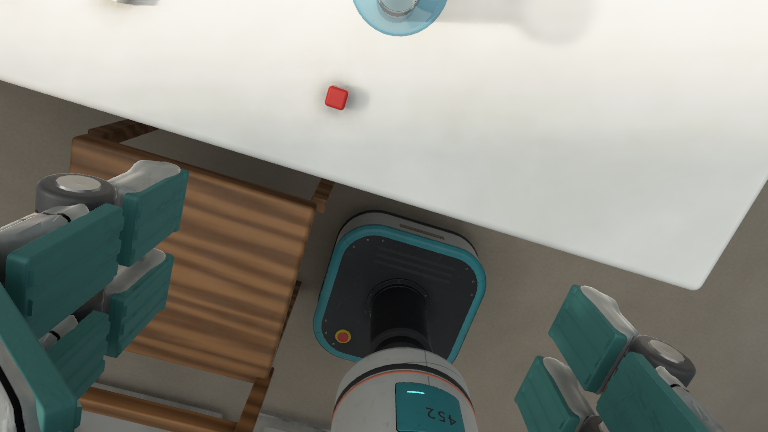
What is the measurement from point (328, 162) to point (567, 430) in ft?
1.909

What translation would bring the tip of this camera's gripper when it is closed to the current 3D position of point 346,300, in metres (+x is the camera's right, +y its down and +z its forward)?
(-0.106, 0.226, 1.223)

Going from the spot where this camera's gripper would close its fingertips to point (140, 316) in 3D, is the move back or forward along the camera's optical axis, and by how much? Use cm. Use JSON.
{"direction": "back", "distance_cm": 1.9}

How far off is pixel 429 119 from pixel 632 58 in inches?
11.27

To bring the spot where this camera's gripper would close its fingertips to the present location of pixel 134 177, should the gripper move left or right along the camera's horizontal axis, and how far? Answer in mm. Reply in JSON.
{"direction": "left", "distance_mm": 57}

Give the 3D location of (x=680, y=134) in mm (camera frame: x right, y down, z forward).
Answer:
(427, -117, 663)

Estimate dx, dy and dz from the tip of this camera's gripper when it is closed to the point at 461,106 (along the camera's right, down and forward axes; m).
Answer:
(0.115, -0.180, 0.504)

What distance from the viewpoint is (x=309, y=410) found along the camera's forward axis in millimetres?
1758

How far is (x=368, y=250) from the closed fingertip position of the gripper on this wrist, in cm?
117.2

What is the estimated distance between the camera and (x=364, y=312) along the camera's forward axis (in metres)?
1.383

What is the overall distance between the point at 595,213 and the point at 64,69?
793 millimetres

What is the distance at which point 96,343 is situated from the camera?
106mm

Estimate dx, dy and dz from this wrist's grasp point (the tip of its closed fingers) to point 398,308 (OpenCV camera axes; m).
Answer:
(0.044, 0.220, 1.074)

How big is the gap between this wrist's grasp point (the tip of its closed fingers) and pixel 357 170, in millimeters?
545

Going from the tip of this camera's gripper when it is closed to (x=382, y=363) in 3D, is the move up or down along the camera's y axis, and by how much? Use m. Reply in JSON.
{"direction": "down", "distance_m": 0.267}

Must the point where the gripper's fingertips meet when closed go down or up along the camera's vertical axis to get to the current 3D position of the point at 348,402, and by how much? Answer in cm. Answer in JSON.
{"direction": "down", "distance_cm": 32.6}

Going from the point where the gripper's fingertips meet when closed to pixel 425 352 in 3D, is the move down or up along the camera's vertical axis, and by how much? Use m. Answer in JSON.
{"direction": "down", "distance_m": 0.256}

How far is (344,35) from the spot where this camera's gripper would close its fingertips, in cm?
54.6

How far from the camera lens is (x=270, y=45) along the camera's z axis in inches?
24.59

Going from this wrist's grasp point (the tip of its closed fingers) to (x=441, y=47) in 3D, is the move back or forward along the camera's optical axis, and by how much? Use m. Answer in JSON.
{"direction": "forward", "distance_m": 0.478}
